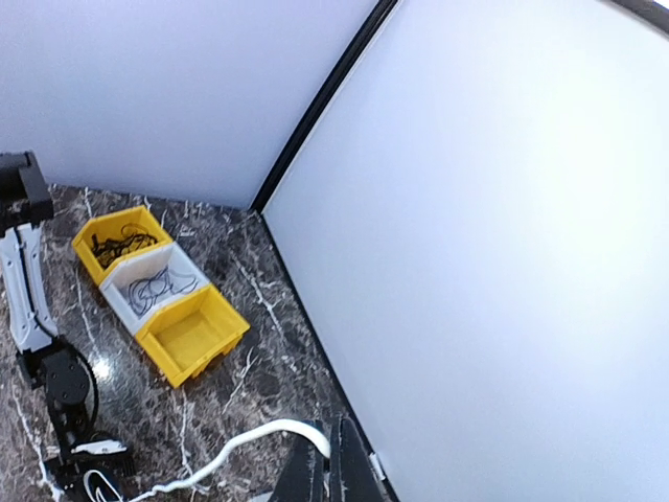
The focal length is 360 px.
How far does the camera sit from point (573, 448)?
(A) 23.5 cm
(B) 40.7 cm
Answer:
(B)
Based on this photo, what's the distance between point (278, 249) and point (573, 448)?
(A) 418.9 cm
(B) 87.6 cm
(C) 248.7 cm
(D) 147.6 cm
Answer:
(B)
Say the depth of point (356, 27).
(A) 45.4 cm
(B) 79.9 cm
Answer:
(B)
Is point (278, 249) nearer to the point the photo was taken from than point (60, 309)?
(A) No
(B) Yes
Answer:
(A)
